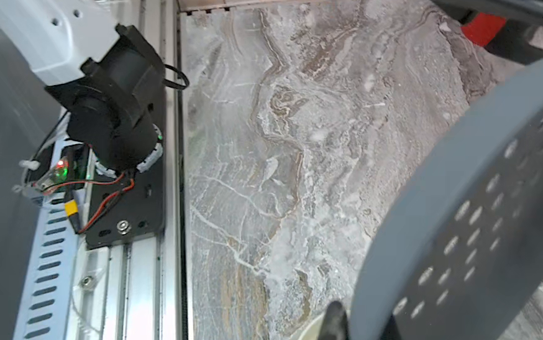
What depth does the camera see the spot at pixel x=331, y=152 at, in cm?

50.6 centimetres

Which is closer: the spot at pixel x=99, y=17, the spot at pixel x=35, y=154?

the spot at pixel x=99, y=17

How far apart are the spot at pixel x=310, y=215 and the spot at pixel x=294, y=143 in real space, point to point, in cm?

9.0 centimetres

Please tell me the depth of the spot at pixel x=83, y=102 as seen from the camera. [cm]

40.4 centimetres

